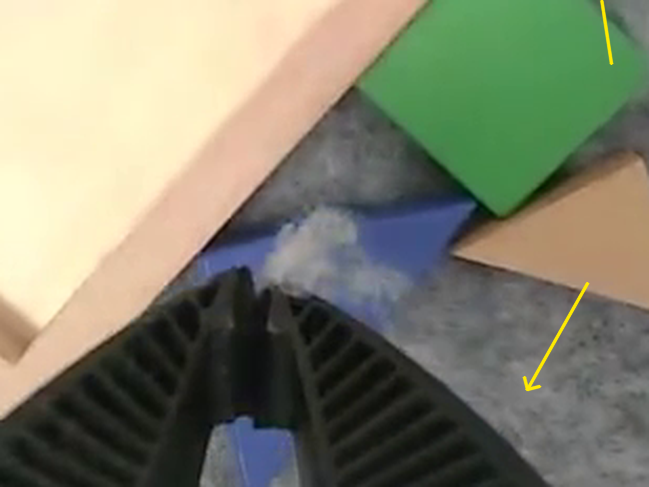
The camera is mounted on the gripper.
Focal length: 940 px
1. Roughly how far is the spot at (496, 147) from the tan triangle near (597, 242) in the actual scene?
24 mm
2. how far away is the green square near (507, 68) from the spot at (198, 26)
53 mm
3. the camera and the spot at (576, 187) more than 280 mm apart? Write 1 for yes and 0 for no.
0
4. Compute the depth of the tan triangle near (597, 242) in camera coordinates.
165 mm
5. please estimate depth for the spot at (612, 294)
169 mm
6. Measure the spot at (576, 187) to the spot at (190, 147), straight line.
67 mm
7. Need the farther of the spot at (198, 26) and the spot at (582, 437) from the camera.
the spot at (582, 437)
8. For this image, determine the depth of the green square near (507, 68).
158 mm
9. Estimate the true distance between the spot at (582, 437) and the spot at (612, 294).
32 mm
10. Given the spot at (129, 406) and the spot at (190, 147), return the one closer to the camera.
the spot at (129, 406)
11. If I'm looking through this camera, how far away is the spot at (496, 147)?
161 mm
